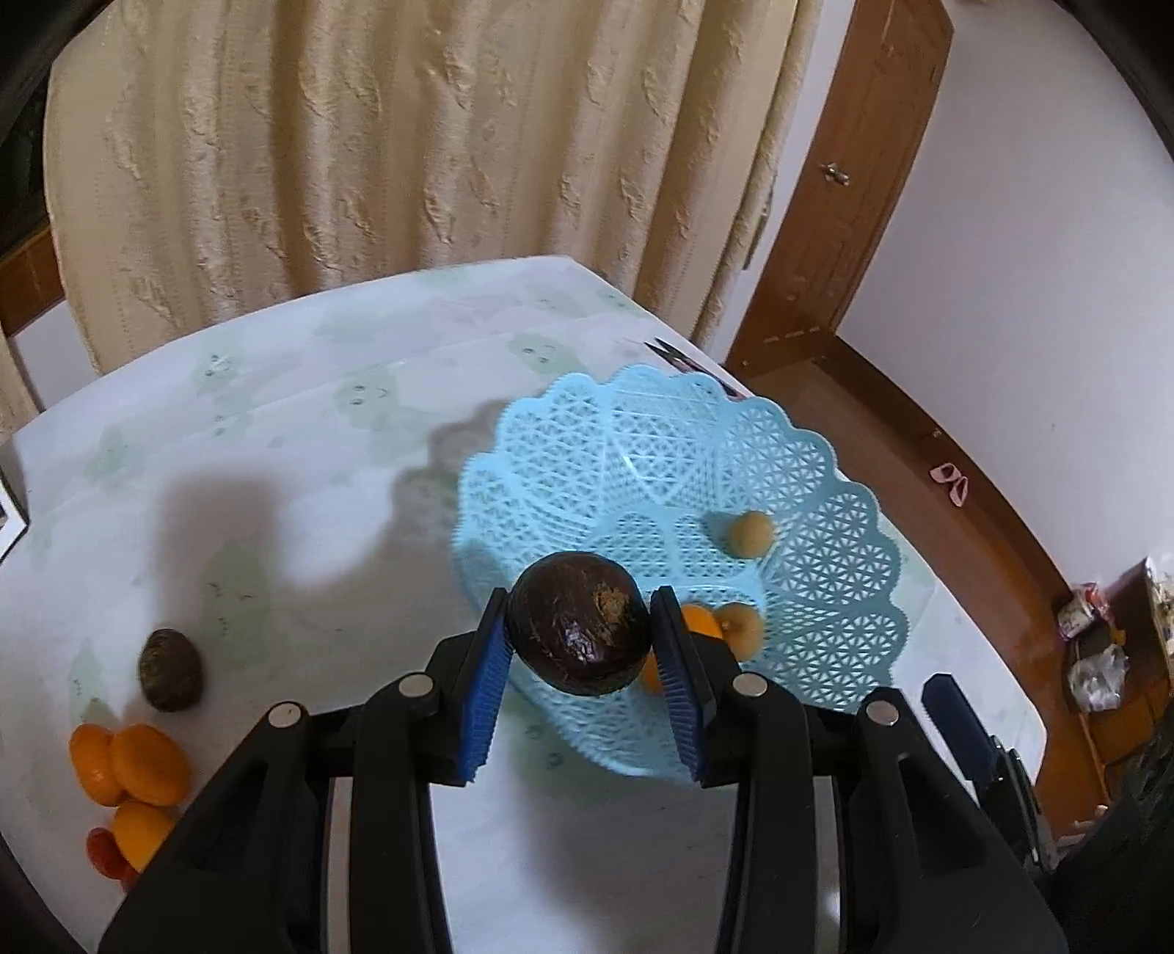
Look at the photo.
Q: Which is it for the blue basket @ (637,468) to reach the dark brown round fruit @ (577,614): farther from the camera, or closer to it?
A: Closer
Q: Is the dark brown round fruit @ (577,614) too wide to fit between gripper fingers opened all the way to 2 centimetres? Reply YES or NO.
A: YES
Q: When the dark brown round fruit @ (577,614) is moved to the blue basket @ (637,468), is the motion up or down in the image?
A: Up
